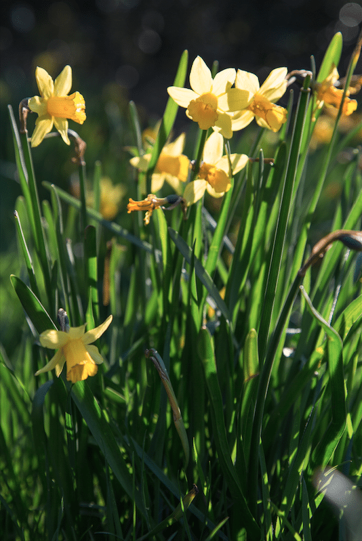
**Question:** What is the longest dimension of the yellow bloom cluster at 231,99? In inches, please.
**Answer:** 3.3

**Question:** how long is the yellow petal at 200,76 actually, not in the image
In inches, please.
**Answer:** 1.0

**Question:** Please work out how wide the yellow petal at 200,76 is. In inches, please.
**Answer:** 0.6

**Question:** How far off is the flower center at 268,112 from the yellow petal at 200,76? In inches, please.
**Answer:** 2.1

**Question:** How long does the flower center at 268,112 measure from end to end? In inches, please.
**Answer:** 1.1

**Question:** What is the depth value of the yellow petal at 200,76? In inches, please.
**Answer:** 16.0

